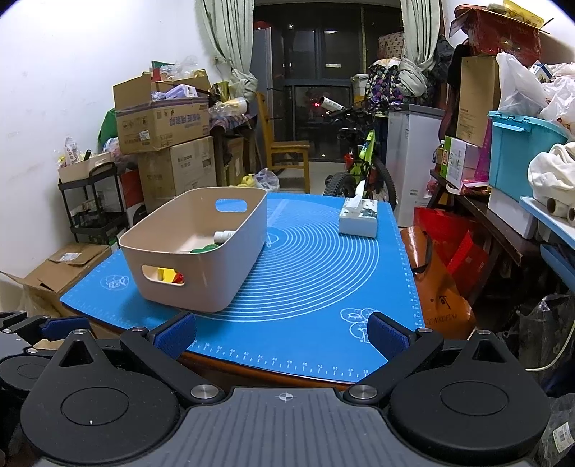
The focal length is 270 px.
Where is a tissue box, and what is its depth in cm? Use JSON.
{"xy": [360, 221], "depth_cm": 61.0}
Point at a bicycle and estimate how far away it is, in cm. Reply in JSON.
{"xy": [364, 164], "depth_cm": 125.3}
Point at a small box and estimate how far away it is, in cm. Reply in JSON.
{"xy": [464, 155], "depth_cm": 90.9}
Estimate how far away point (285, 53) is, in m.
2.713
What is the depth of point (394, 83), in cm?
176.2
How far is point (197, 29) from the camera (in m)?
1.680
